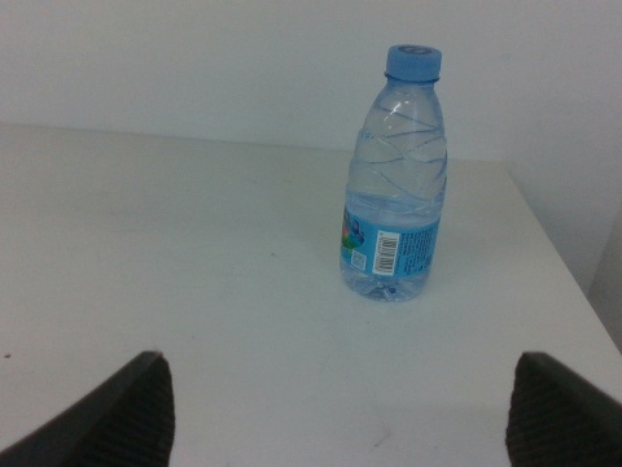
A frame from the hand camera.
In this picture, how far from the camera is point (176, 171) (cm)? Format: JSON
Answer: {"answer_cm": 56.2}
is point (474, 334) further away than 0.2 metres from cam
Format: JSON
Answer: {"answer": true}
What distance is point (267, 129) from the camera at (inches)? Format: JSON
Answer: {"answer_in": 25.1}
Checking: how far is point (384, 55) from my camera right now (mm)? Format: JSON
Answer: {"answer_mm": 594}
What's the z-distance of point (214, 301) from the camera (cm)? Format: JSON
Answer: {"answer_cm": 39.9}
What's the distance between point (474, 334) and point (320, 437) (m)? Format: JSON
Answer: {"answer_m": 0.140}
